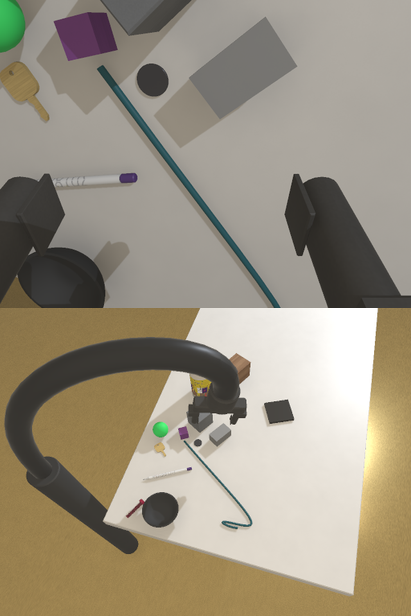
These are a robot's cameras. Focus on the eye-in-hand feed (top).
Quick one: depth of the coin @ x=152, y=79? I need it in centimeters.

20.3 centimeters

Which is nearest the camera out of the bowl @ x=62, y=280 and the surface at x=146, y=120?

The surface at x=146, y=120

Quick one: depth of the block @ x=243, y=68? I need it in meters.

0.165 meters

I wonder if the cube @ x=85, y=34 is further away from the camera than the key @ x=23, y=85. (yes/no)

No

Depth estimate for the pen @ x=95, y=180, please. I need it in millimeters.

242 millimeters

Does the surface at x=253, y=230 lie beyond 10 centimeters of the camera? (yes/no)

Yes

